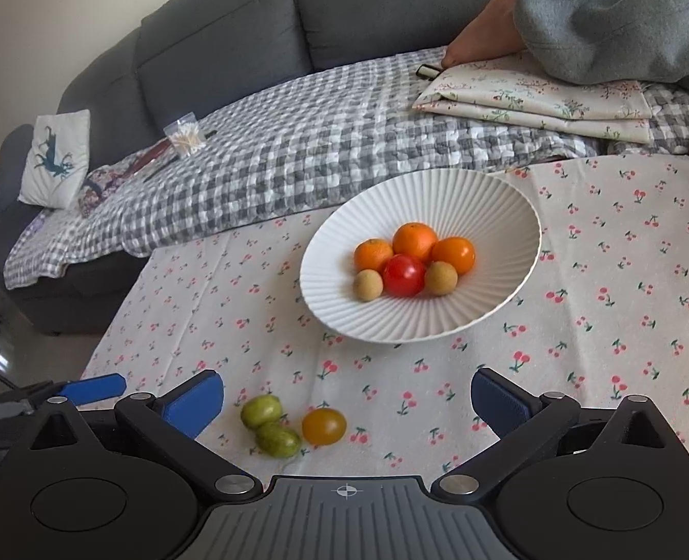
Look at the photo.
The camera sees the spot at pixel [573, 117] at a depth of 0.36 m.
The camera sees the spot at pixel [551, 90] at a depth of 0.41 m.
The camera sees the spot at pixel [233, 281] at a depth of 0.46 m.
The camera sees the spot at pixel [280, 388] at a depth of 0.32 m.
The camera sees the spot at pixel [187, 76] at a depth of 0.95 m.
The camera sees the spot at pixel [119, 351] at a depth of 0.45 m.
